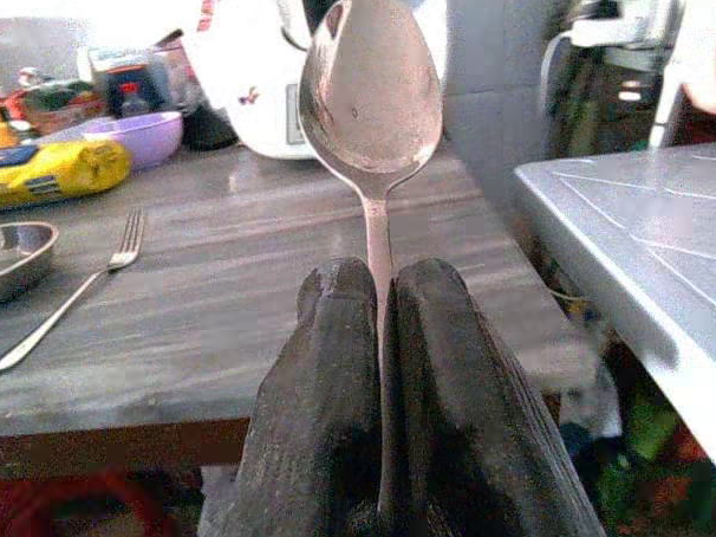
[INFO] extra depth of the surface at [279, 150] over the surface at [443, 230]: 7.7in
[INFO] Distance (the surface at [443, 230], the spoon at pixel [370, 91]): 10.3in
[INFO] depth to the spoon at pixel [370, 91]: 5.3in
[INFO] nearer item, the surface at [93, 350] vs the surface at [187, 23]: the surface at [93, 350]
